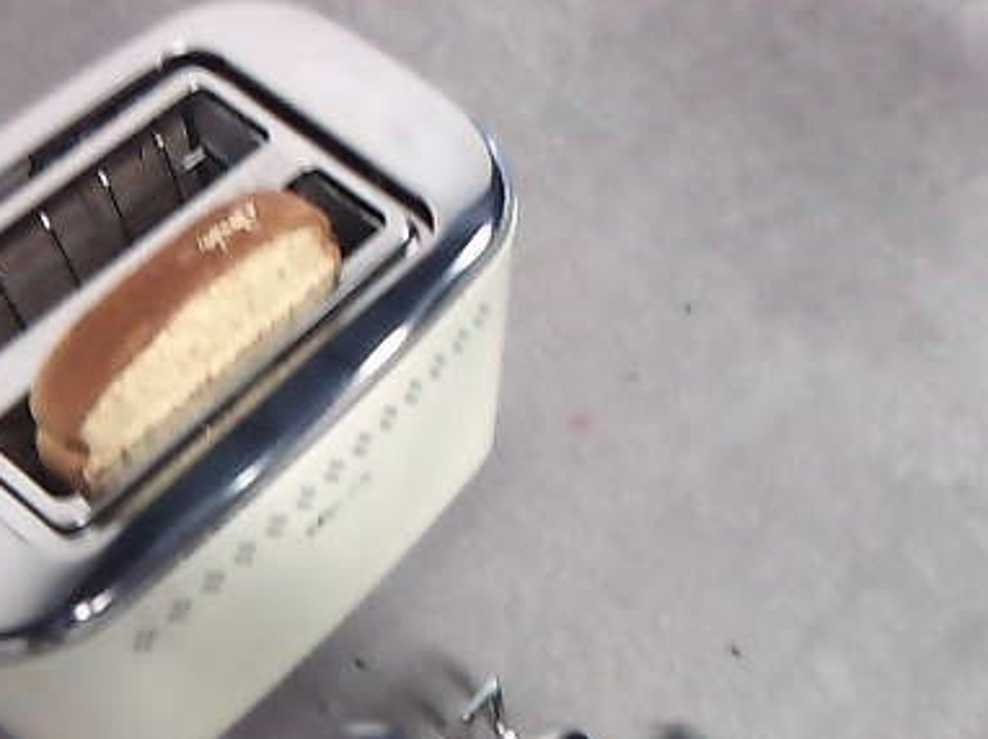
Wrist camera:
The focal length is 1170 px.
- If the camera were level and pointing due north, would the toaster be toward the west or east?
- west
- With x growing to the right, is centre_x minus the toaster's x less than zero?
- no
